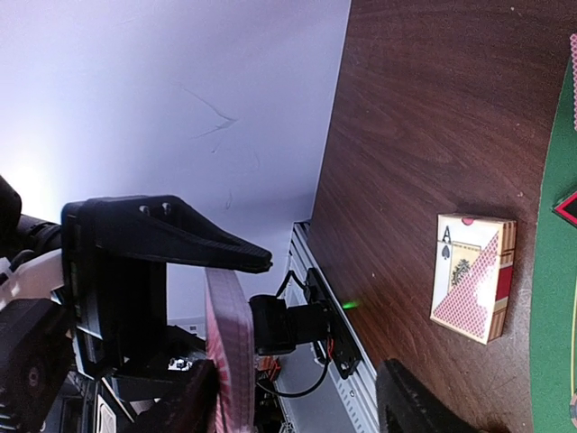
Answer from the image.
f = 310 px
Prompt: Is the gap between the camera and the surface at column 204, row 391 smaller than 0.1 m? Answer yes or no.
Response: yes

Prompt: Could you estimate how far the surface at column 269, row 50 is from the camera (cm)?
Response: 42.0

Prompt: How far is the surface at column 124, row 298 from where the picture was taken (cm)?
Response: 14.3

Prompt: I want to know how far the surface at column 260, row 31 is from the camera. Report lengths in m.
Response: 0.400

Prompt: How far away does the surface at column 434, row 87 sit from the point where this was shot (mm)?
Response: 246

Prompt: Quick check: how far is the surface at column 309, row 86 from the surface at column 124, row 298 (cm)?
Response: 42.6

